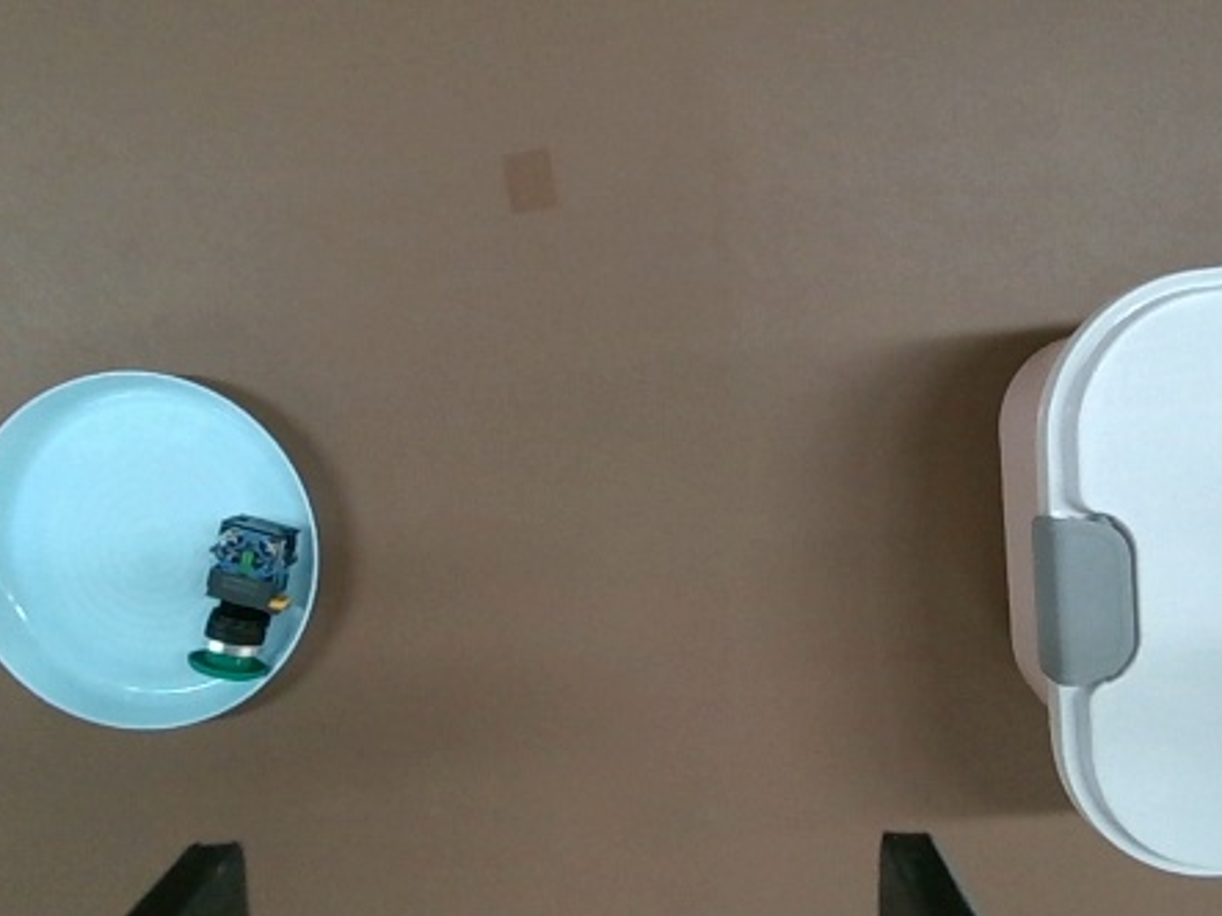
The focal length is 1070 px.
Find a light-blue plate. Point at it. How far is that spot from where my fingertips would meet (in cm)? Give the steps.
Where the fingertips would meet: pixel (570, 857), depth ≈ 16.4 cm
Light-blue plate: pixel (106, 484), depth ≈ 55.4 cm
Ahead = object depth − fingertip depth = 55.4 − 16.4 = 39.0 cm
Right of the fingertips ≈ -26.6 cm
Down from the fingertips ≈ -4.6 cm
Distance = √(ahead² + right² + down²) = √(39.0² + (-26.6)² + (-4.6)²) = 47.4 cm
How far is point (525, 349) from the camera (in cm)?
54.5
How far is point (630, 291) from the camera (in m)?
0.541
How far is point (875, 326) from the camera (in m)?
0.540
